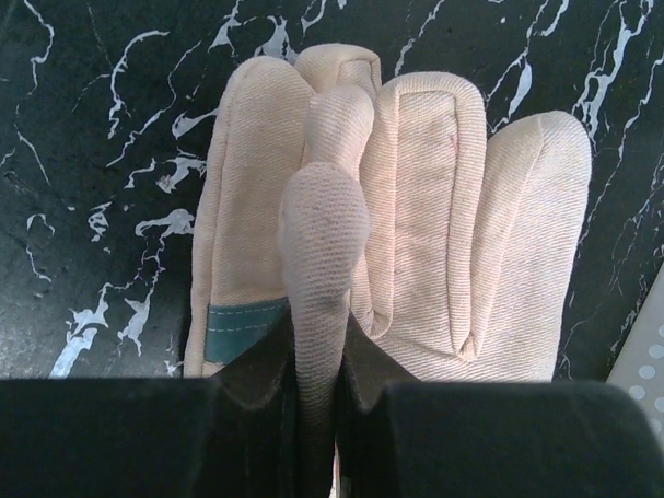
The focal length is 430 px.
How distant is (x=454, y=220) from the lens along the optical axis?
139mm

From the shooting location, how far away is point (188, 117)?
15.1 centimetres

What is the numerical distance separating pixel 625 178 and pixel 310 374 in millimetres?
269

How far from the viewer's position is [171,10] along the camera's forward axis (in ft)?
0.47

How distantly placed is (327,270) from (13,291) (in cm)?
11.9

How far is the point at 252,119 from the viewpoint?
13.4 centimetres

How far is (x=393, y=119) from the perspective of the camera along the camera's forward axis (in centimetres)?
13.1

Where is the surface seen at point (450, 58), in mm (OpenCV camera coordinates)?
(53, -86, 194)

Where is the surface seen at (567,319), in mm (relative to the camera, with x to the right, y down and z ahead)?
(147, 44, 268)

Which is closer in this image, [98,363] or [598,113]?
[98,363]

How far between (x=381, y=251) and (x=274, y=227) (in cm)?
3.6

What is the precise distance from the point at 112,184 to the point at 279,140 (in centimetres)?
6.0

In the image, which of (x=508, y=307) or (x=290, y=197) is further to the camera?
(x=508, y=307)

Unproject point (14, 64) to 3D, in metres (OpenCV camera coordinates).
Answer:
(-0.096, -0.056, 0.126)

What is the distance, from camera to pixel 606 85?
0.24m

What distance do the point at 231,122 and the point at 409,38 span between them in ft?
0.31

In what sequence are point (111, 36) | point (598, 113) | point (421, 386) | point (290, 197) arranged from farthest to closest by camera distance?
point (598, 113), point (111, 36), point (290, 197), point (421, 386)

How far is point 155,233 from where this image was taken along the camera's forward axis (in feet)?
0.50

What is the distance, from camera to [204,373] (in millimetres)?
155

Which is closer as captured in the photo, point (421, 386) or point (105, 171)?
point (421, 386)

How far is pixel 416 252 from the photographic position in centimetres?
14.4

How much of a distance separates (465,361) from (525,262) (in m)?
0.04

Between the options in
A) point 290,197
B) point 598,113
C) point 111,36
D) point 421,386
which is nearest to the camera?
point 421,386
